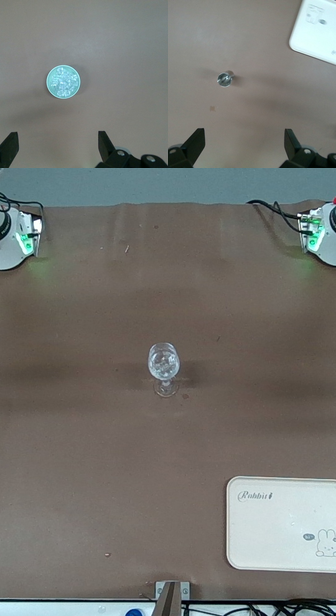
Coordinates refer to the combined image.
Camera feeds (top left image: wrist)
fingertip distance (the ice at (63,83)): 40.0 centimeters
